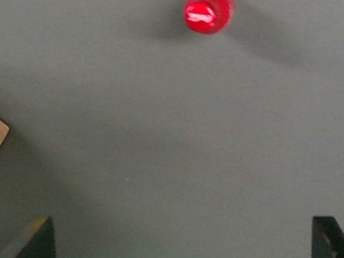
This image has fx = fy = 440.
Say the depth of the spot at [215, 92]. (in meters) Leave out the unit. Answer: 0.604
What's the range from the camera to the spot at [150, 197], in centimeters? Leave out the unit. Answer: 67.4
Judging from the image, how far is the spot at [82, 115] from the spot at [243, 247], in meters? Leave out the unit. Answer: 0.310
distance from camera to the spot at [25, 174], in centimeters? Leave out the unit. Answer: 69.3
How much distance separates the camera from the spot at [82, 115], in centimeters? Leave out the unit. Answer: 64.6
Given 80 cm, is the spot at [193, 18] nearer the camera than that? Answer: Yes.
